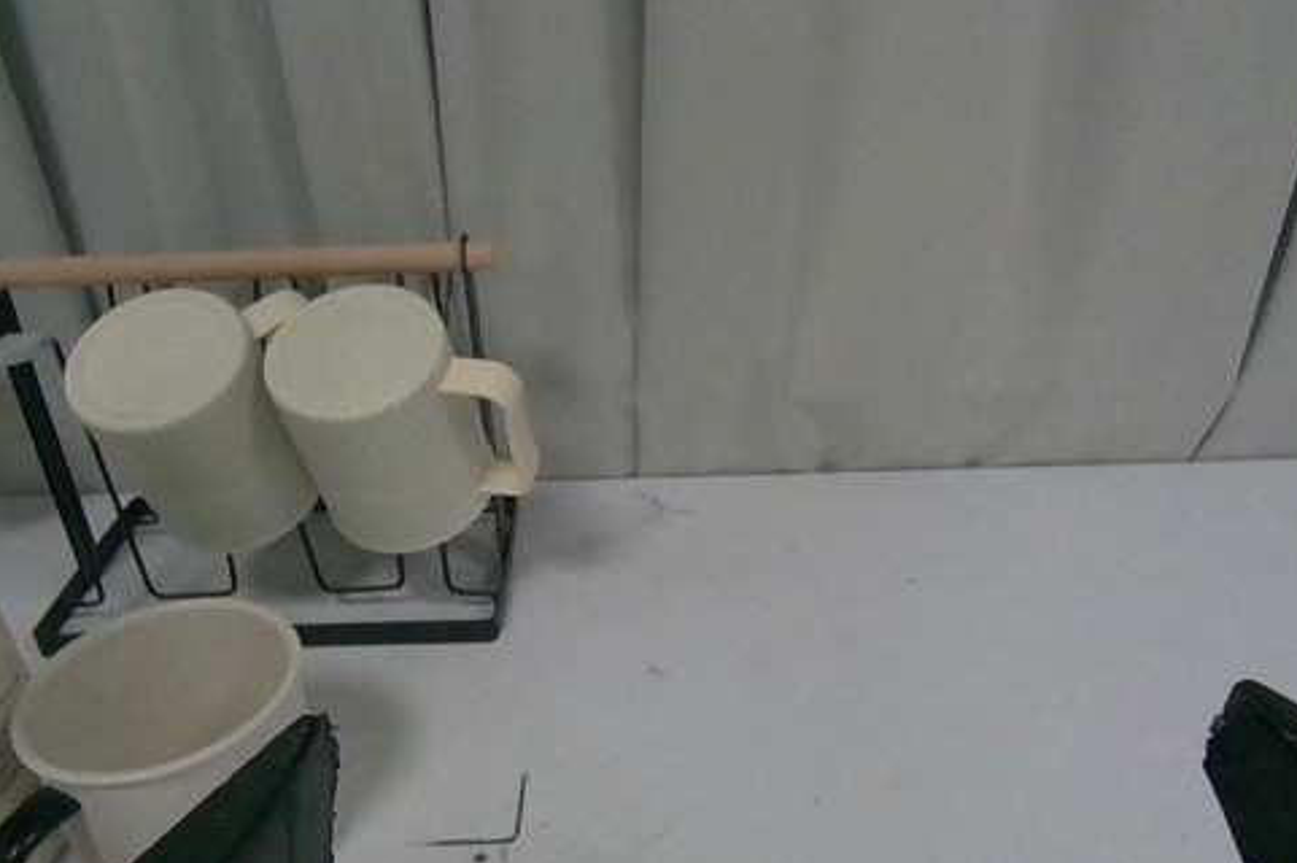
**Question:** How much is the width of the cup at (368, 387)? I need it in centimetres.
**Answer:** 8.5 cm

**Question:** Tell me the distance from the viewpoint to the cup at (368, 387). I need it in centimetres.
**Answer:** 41.9 cm

